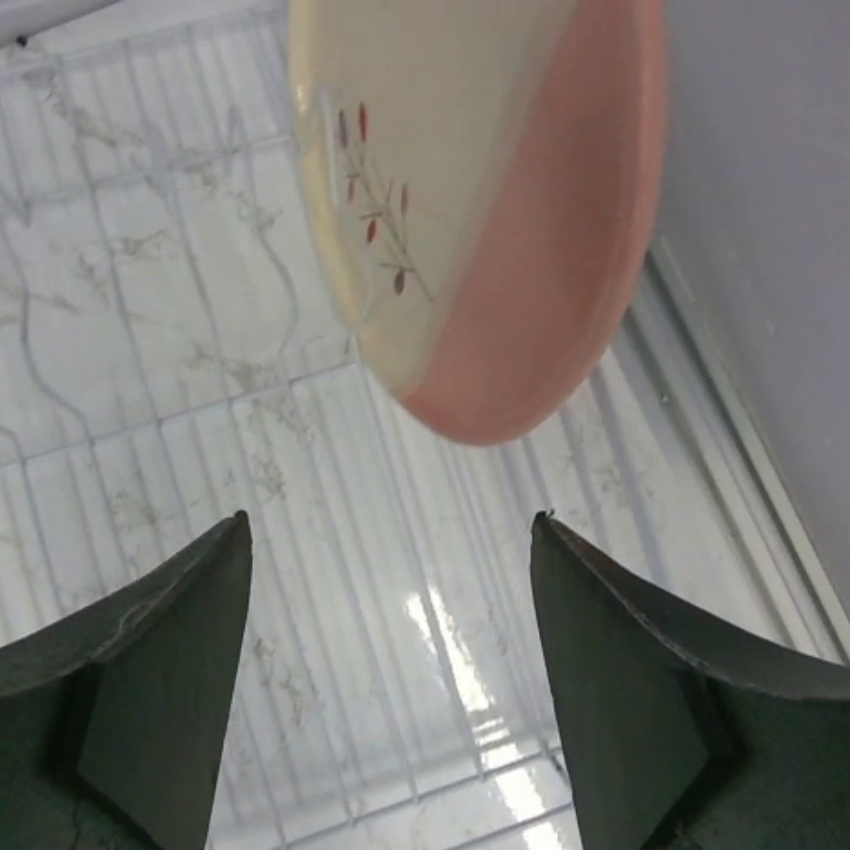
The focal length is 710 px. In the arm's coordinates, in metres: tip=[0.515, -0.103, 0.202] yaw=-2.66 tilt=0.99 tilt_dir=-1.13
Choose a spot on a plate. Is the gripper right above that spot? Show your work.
Plate: pixel (480, 137)
Going straight down, the gripper lands at: (365, 529)
Offset right in the image: about 0.029 m
Offset up in the image: about 0.111 m
Image right, in the arm's axes = (cos(yaw), sin(yaw)) = (cos(-2.66), sin(-2.66)) = (-0.886, -0.463)
Image up, in the arm's axes = (-sin(yaw), cos(yaw)) = (0.463, -0.886)
Move = offset right * image right + offset up * image up = 0.029 * (-0.886, -0.463) + 0.111 * (0.463, -0.886) = (0.026, -0.112) m
Target = tip + move = (0.515, -0.103) + (0.026, -0.112) = (0.541, -0.215) m
Distance to move = sqrt(0.026^2 + (-0.112)^2) = 0.115 m
Lined up (within 0.02 m)? 0.115 >= 0.02, so no
